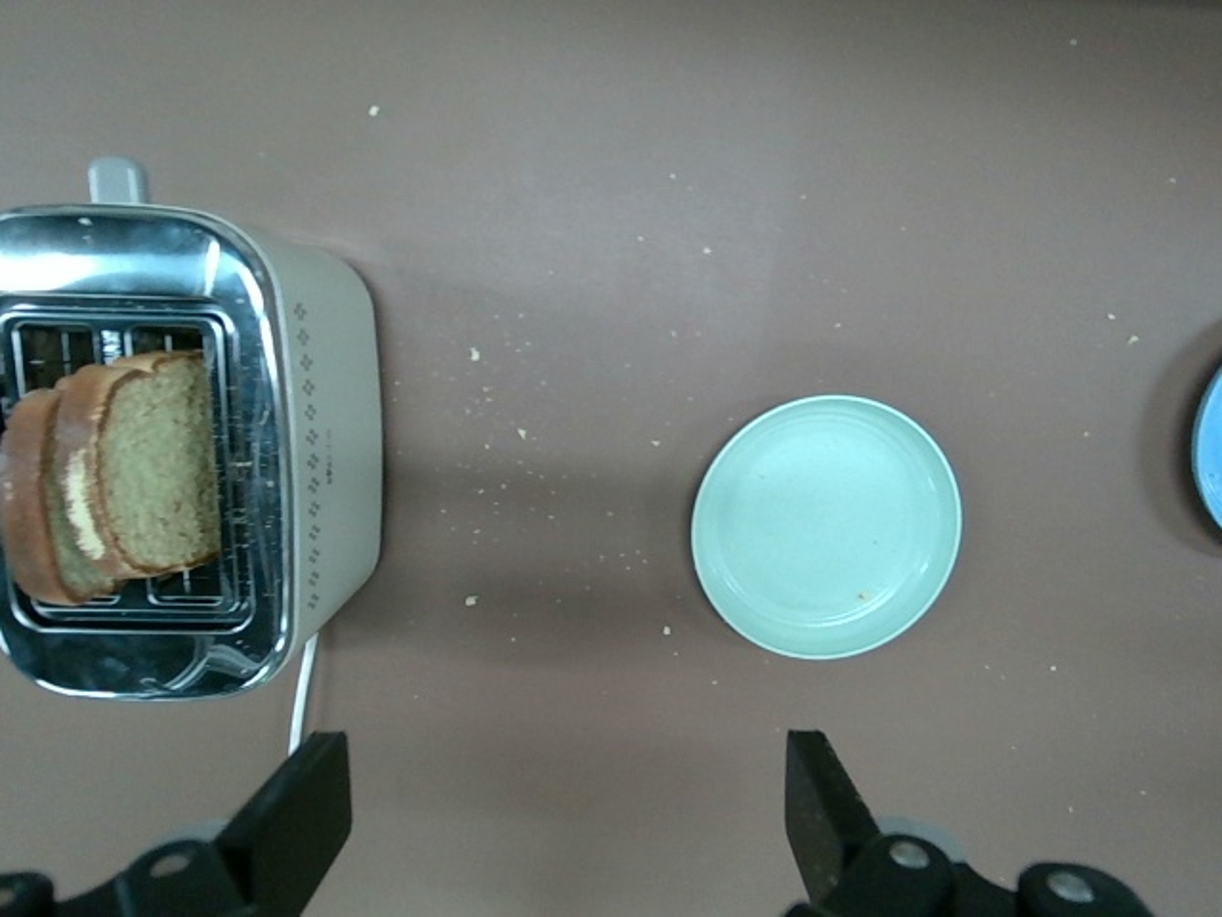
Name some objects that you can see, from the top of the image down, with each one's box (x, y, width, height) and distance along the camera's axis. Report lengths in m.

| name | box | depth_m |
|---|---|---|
| white and silver toaster | [0, 159, 382, 540] | 0.363 |
| bread slice | [55, 352, 166, 227] | 0.332 |
| bread slice | [0, 390, 116, 216] | 0.322 |
| blue plate | [691, 395, 271, 264] | 0.555 |

